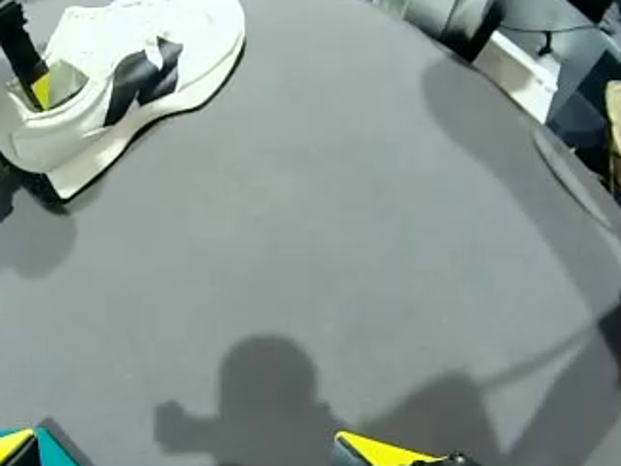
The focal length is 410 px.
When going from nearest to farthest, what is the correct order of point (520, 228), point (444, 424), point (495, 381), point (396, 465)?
point (396, 465) < point (444, 424) < point (495, 381) < point (520, 228)

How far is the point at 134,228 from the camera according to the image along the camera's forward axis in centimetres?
31.5

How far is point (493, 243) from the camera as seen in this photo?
0.372 meters

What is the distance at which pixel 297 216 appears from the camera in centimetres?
34.3

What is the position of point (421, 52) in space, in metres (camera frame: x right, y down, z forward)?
(0.152, -0.230, 0.470)

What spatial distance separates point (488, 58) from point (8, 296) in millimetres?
1034

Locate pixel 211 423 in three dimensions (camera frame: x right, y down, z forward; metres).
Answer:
(-0.068, 0.138, 0.264)

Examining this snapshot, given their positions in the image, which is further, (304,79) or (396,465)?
(304,79)

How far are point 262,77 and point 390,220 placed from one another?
0.197 m

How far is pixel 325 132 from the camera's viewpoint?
38.6 cm

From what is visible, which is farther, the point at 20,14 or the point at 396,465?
the point at 20,14

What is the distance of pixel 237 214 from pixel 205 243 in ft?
0.122

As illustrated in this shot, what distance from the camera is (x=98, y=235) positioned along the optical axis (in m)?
0.307

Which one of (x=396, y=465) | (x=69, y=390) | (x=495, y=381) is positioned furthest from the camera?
(x=495, y=381)

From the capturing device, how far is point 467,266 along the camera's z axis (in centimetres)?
35.5

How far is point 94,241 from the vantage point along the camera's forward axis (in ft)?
0.998

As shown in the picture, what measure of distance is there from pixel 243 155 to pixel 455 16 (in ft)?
2.272

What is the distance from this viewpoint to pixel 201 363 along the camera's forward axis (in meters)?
0.281

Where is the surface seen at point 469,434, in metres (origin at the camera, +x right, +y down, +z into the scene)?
(0.145, 0.159, 0.295)

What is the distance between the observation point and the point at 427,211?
0.370 m

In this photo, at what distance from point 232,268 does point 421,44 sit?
0.386 metres

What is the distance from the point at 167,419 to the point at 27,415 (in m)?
0.118

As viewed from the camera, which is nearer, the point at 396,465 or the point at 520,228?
the point at 396,465
